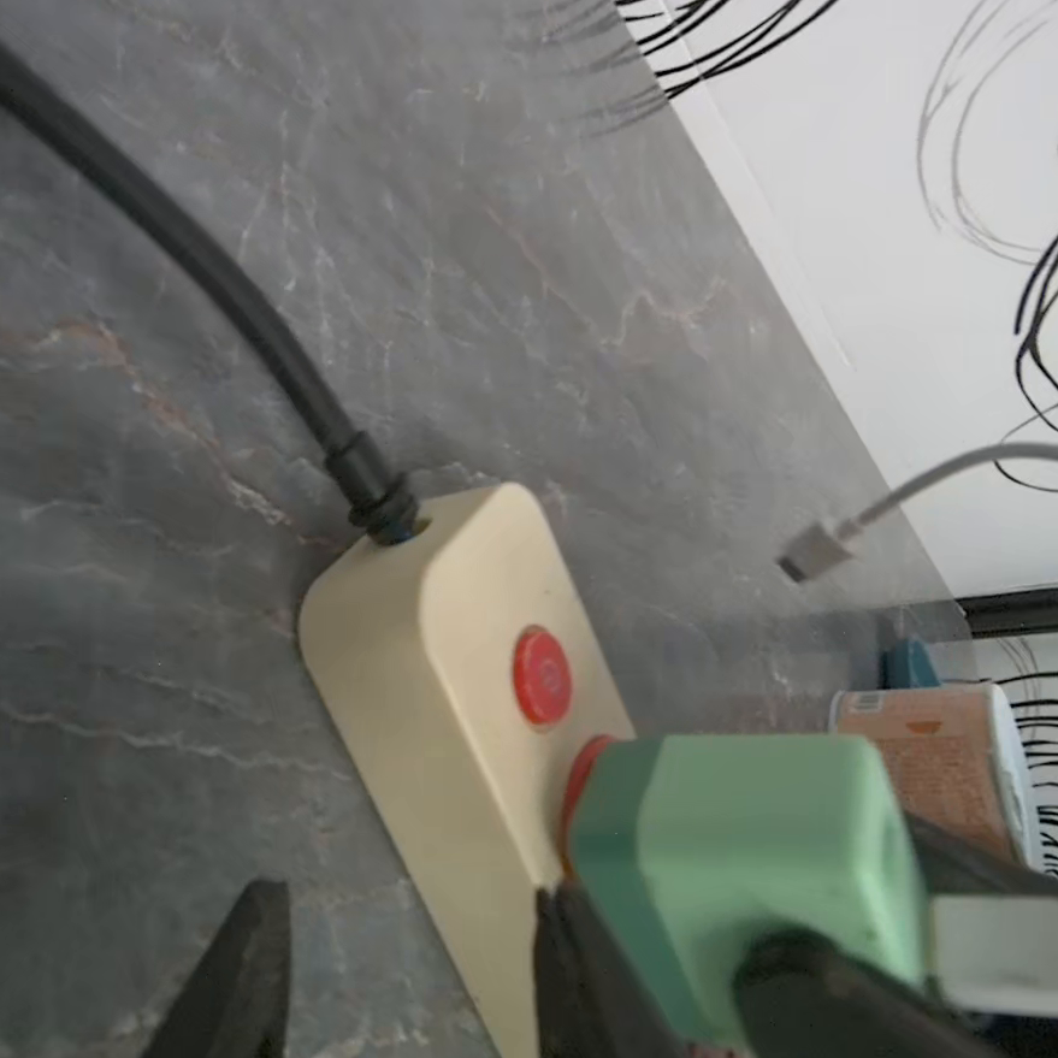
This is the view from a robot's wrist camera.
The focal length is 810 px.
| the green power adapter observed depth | 0.117 meters |
